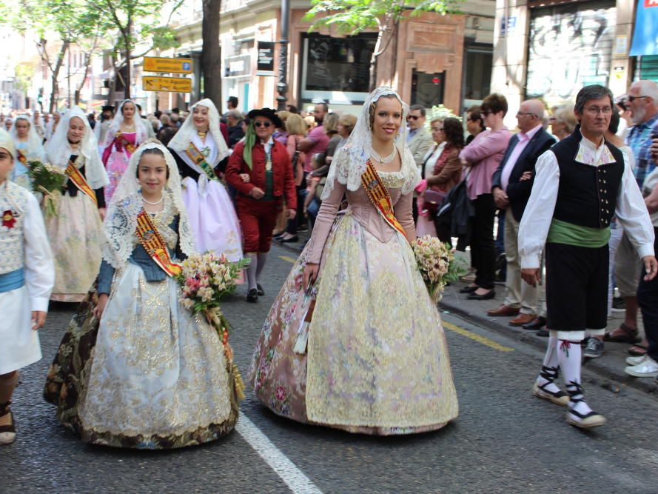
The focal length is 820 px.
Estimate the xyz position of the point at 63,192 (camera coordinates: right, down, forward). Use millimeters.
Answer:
(-2726, -554, 8366)

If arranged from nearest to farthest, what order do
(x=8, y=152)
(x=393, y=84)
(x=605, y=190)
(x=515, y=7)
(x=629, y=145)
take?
1. (x=8, y=152)
2. (x=605, y=190)
3. (x=629, y=145)
4. (x=515, y=7)
5. (x=393, y=84)

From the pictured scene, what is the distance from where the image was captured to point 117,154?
10538mm

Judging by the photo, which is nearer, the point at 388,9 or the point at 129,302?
the point at 129,302

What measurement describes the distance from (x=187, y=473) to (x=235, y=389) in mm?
631

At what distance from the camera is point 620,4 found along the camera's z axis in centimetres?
1560

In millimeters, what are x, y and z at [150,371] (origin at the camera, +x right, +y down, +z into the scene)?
(-947, 660, 4338)

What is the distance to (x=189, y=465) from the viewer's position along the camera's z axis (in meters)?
4.29

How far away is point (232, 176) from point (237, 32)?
26.1 meters

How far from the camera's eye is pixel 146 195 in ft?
15.6

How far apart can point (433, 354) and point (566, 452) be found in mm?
966

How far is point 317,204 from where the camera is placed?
12.0 meters

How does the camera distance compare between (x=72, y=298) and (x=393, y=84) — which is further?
(x=393, y=84)

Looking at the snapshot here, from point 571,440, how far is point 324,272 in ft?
5.96

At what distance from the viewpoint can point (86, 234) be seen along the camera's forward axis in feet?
27.3

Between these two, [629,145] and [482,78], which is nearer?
[629,145]

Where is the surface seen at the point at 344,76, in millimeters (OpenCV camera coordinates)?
(546, -5989, 28840)

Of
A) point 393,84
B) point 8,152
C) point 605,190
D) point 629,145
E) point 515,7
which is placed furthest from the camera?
point 393,84

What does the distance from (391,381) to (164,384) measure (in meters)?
1.25

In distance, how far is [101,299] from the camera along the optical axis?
4513 mm

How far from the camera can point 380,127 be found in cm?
497

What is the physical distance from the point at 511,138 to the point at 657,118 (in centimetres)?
162

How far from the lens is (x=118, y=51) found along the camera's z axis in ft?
113
